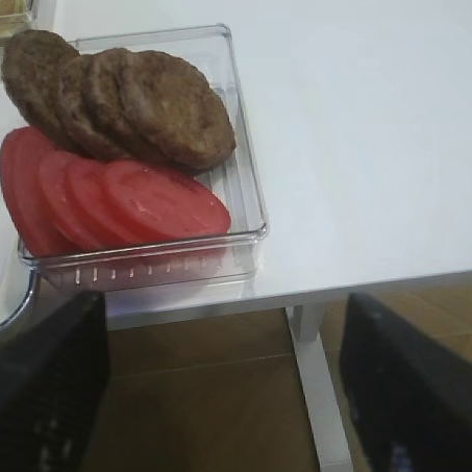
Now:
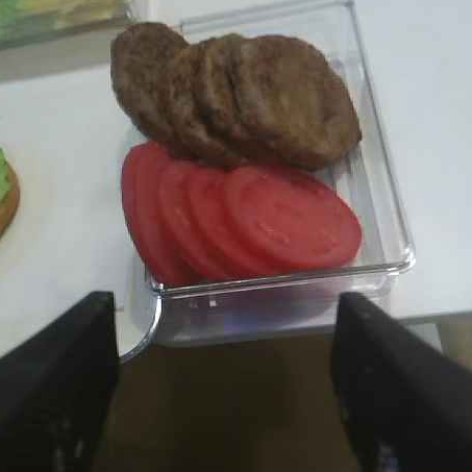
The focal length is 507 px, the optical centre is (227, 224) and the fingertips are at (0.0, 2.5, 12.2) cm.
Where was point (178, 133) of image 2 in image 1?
[65, 126]
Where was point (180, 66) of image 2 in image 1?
[71, 68]
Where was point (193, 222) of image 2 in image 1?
[70, 196]
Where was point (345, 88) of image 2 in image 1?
[223, 106]
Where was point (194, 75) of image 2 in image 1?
[83, 78]
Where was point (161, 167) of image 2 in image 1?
[43, 151]
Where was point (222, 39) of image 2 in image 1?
[112, 50]
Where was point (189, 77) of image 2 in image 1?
[78, 79]
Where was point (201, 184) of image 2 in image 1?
[83, 170]
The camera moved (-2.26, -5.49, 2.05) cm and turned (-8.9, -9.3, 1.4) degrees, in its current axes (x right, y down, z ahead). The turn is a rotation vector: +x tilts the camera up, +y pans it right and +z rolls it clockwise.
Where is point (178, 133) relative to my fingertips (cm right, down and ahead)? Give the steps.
In image 1: (65, 126)
Lens distortion: small
Without the rotation = (65, 126) rotated by (8.9, 9.3, -1.4) degrees = (144, 50)
Disparity in y = 50 - 133 = -83 px
Pixels from centre = 50 - 224 = -174 px
Depth = (focal length * move down - pixels from centre * move ahead) / disparity = (507 * (-5.49) - (-174) * 2.05) / (-83) = (-2783.43 - (-356.7)) / (-83) = -2426.73 / (-83) = 29.2 cm
Right of the camera = (x - centre x) * depth / focal length = (178 - 227) * 29.2 / 507 = -2.8 cm
Down from the camera = (y - centre y) * depth / focal length = (133 - 224) * 29.2 / 507 = -5.2 cm
From the fingertips = (right, down, depth) - fingertips = (-2.8, -5.2, 29.2) - (0.0, 2.5, 12.2) = (-2.8, -7.7, 17.0) cm
Would the fingertips close on that exact spot? no
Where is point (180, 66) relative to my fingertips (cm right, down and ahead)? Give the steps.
In image 1: (71, 68)
Lens distortion: small
Without the rotation = (71, 68) rotated by (8.9, 9.3, -1.4) degrees = (146, -13)
Disparity in y = -13 - 66 = -79 px
Pixels from centre = -13 - 224 = -237 px
Depth = (focal length * move down - pixels from centre * move ahead) / disparity = (507 * (-5.49) - (-237) * 2.05) / (-79) = (-2783.43 - (-485.85)) / (-79) = -2297.58 / (-79) = 29.1 cm
Right of the camera = (x - centre x) * depth / focal length = (180 - 227) * 29.1 / 507 = -2.7 cm
Down from the camera = (y - centre y) * depth / focal length = (66 - 224) * 29.1 / 507 = -9.1 cm
From the fingertips = (right, down, depth) - fingertips = (-2.7, -9.1, 29.1) - (0.0, 2.5, 12.2) = (-2.7, -11.6, 16.9) cm
Would the fingertips close on that exact spot? no
